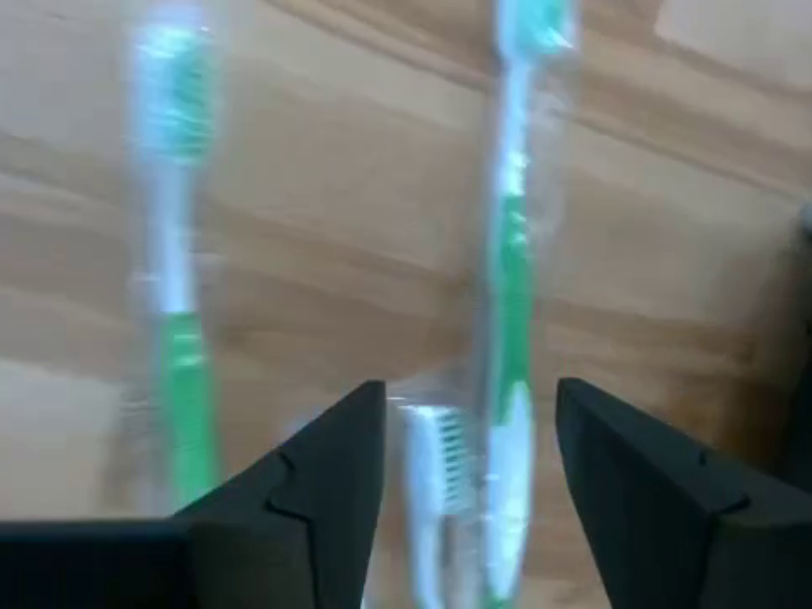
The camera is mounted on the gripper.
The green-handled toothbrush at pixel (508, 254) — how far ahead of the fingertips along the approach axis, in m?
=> 0.056 meters.
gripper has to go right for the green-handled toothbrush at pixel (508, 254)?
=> Yep.
